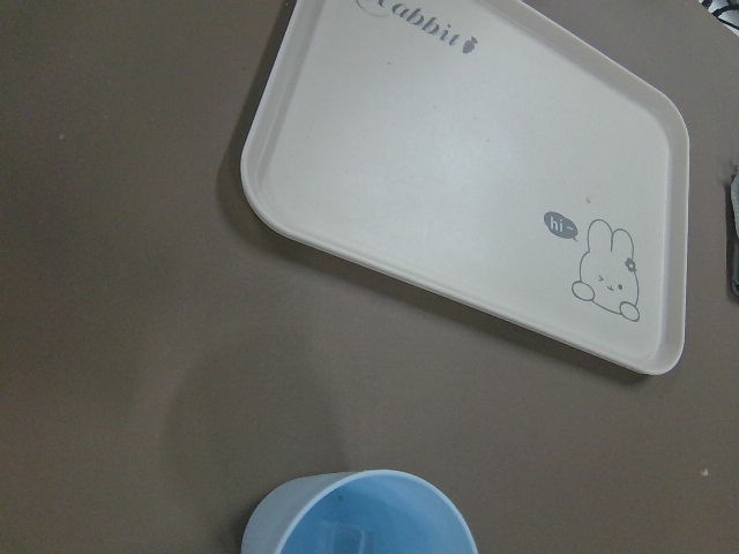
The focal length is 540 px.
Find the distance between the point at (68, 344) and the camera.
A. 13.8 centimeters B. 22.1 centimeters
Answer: B
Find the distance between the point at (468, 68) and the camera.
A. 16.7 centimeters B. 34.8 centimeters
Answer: B
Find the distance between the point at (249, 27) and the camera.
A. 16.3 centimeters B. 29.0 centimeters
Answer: B
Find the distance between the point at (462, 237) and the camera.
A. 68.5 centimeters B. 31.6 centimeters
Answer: B
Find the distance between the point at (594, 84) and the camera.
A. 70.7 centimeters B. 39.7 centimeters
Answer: B
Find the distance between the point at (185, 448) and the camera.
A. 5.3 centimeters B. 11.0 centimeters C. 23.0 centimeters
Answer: C
